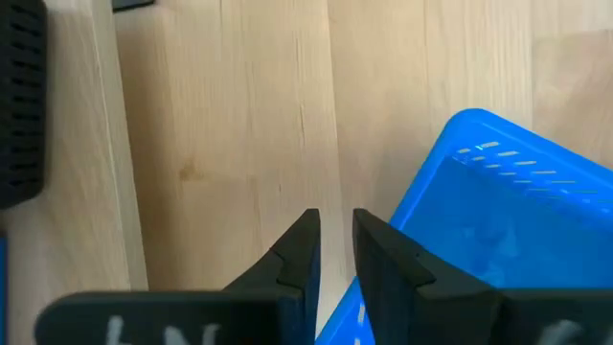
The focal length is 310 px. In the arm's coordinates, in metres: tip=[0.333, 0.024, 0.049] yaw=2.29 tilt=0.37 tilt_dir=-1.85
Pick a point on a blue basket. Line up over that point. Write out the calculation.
Blue basket: pixel (505, 207)
Spot straight below the gripper: (348, 202)
Error right in the picture ≈ 0.072 m
Error up in the picture ≈ 0.002 m
Picture right, in the arm's axes = (cos(yaw), sin(yaw)) = (cos(2.29), sin(2.29)) = (-0.659, 0.752)
Picture up, in the arm's axes = (-sin(yaw), cos(yaw)) = (-0.752, -0.659)
Move = error right × picture right + error up × picture up = 0.072 × (-0.659, 0.752) + 0.002 × (-0.752, -0.659) = (-0.049, 0.053) m
New position = tip + move = (0.333, 0.024) + (-0.049, 0.053) = (0.284, 0.077) m
Distance to move = √((-0.049)² + 0.053²) = 0.072 m
Lined up before moving (within 0.02 m)? 0.072 ≥ 0.02, so no
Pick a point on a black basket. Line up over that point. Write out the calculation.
Black basket: pixel (29, 127)
Spot straight below the gripper: (348, 202)
Error right in the picture ≈ -0.131 m
Error up in the picture ≈ 0.036 m
Picture right, in the arm's axes = (cos(yaw), sin(yaw)) = (cos(2.29), sin(2.29)) = (-0.659, 0.752)
Picture up, in the arm's axes = (-sin(yaw), cos(yaw)) = (-0.752, -0.659)
Move = error right × picture right + error up × picture up = -0.131 × (-0.659, 0.752) + 0.036 × (-0.752, -0.659) = (0.059, -0.122) m
New position = tip + move = (0.333, 0.024) + (0.059, -0.122) = (0.392, -0.098) m
Distance to move = √(0.059² + (-0.122)²) = 0.136 m
Lined up before moving (within 0.02 m)? 0.136 ≥ 0.02, so no
